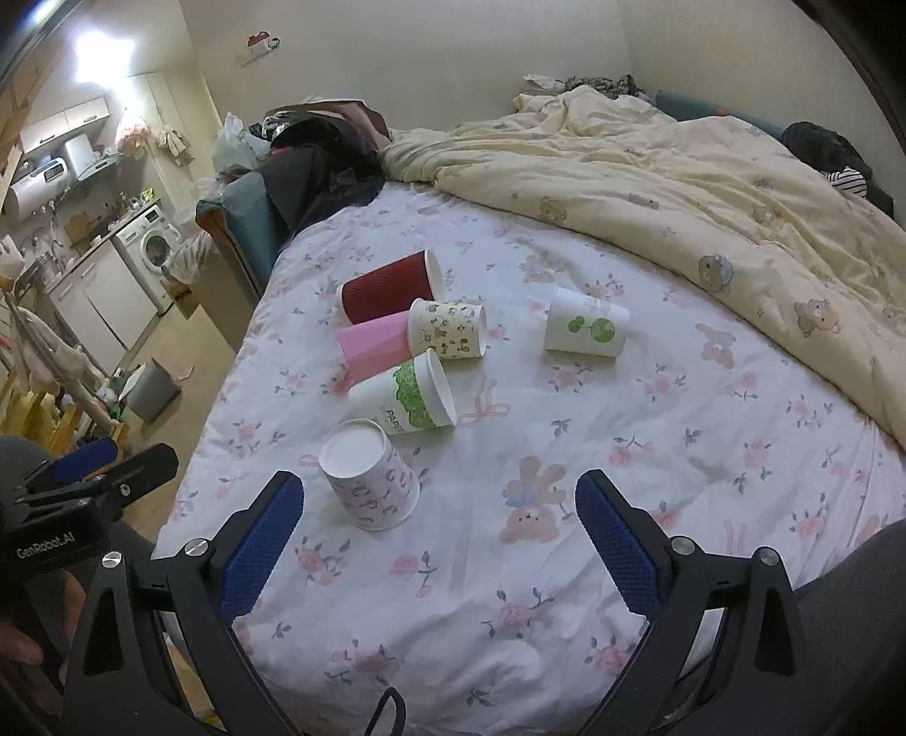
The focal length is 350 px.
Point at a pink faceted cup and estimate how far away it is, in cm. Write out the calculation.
Location: (373, 345)
Endpoints: (344, 358), (408, 340)
Span in the image = √((408 - 344)² + (358 - 340)²) = 66 px
True span ≈ 6.8 cm
Distance from the camera = focal length · true span / span in the image = 350 · 6.8 / 66 = 36.1 cm
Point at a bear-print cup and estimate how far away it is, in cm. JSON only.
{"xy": [449, 328], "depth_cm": 34.1}
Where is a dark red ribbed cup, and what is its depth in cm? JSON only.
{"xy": [388, 289], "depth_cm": 40.1}
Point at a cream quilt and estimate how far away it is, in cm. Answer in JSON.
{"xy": [707, 187], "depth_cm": 43.0}
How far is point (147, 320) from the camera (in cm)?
195.9
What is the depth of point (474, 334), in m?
0.338
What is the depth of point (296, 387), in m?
0.397
